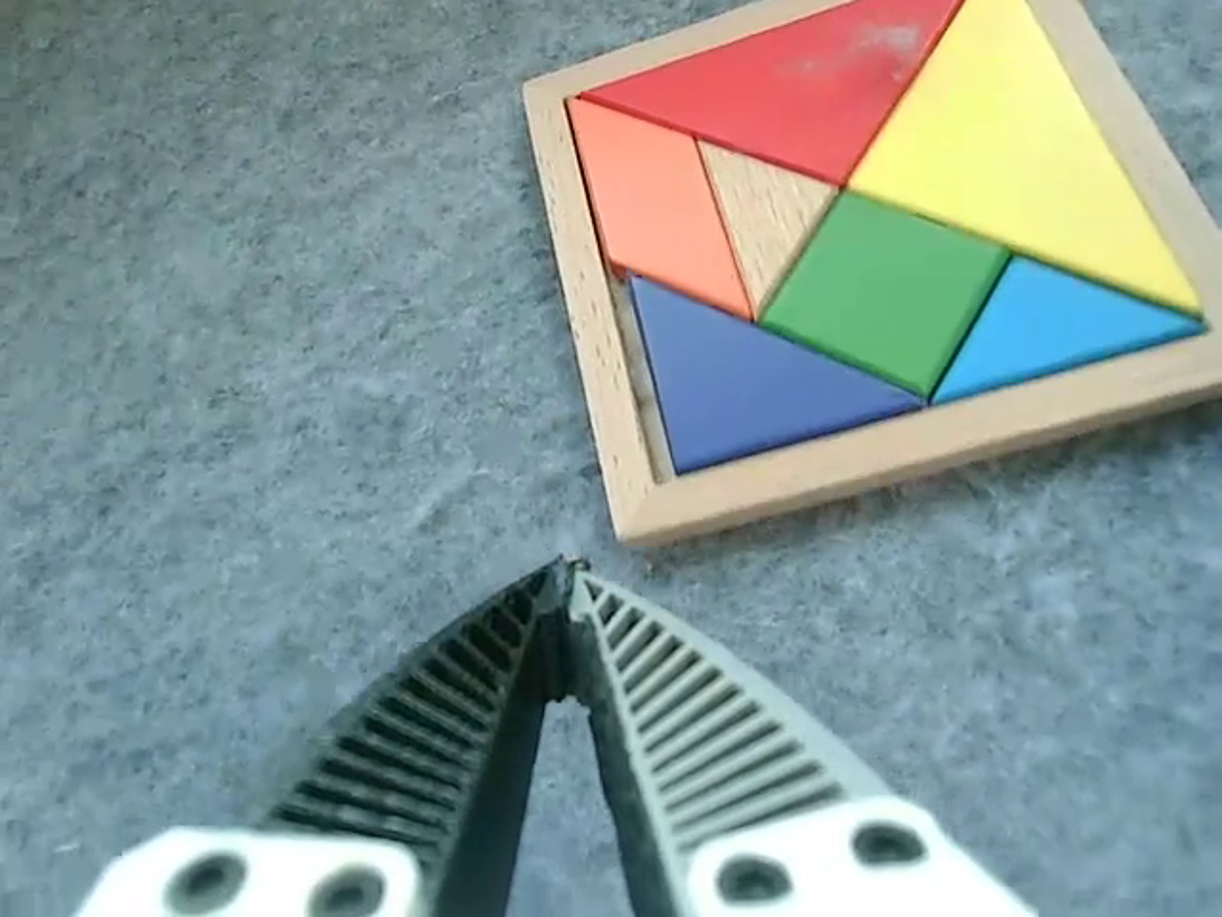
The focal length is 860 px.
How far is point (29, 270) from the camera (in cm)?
24.1
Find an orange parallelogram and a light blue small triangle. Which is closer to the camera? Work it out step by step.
Orange parallelogram: at (659, 201), depth ~ 18.7 cm
Light blue small triangle: at (1051, 325), depth ~ 15.7 cm
Depths: 15.7 < 18.7
Closer: light blue small triangle
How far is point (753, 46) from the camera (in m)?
0.197
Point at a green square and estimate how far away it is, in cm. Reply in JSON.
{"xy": [888, 287], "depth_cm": 16.7}
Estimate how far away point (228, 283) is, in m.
0.220
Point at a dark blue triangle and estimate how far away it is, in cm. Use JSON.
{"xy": [755, 383], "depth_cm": 16.7}
